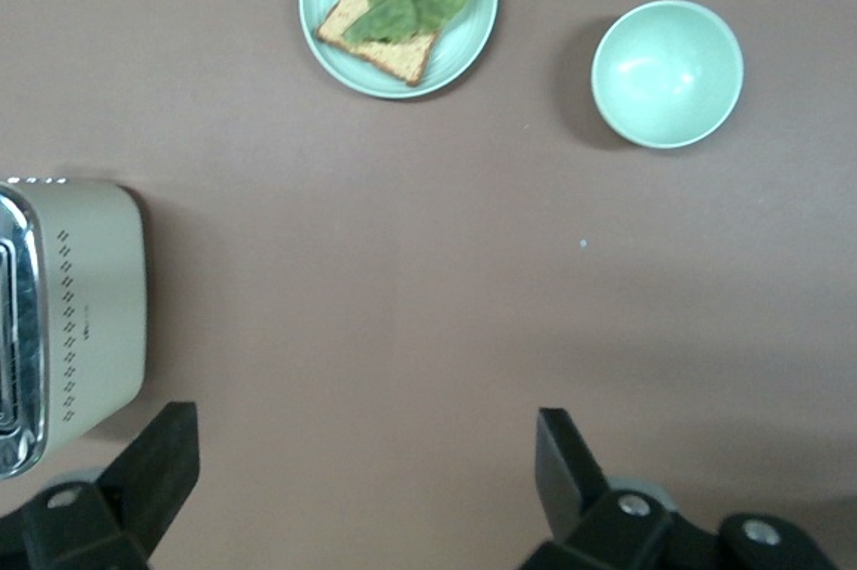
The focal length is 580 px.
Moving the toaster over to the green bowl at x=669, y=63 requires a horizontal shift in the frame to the right.
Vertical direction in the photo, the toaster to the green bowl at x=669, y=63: up.
